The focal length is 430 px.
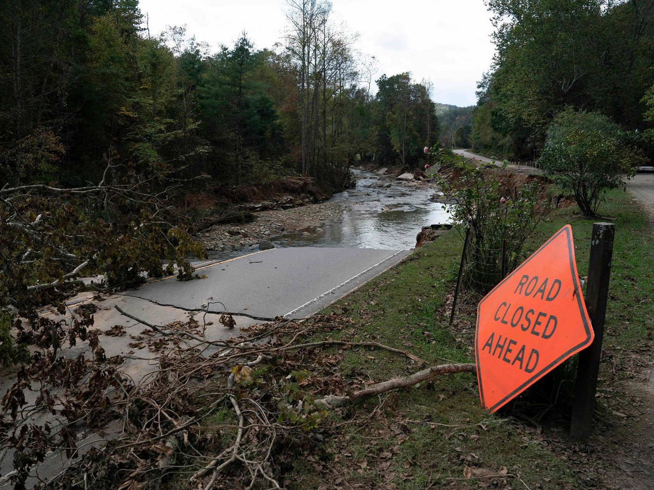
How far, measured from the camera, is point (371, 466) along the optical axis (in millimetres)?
3143

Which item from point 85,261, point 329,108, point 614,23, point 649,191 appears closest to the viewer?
point 85,261

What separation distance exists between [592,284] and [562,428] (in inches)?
48.0

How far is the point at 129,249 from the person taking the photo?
7620 mm

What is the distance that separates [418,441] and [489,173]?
5773 mm

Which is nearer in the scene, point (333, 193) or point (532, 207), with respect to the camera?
point (532, 207)

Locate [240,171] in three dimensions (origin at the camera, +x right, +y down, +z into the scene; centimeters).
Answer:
(-597, -510, 2988)

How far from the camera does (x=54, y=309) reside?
692 centimetres

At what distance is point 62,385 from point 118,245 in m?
3.20

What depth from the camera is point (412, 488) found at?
289 cm

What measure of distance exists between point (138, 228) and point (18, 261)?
2.59 meters

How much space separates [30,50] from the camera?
17.8 m

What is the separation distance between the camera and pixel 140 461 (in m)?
3.17

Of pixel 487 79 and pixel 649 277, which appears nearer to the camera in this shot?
pixel 649 277

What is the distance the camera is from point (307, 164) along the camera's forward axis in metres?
38.0

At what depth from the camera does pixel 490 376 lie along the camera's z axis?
3.77 metres

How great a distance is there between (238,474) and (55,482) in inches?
52.0

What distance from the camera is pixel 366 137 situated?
64421 millimetres

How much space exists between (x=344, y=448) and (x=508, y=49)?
144 ft

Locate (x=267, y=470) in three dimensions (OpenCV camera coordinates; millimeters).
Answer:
(-412, 1569, 3015)

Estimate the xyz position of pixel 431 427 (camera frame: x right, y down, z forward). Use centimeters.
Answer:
(85, 148, 354)

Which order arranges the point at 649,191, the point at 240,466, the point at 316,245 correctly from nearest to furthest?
the point at 240,466, the point at 316,245, the point at 649,191

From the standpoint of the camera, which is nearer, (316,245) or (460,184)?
(460,184)
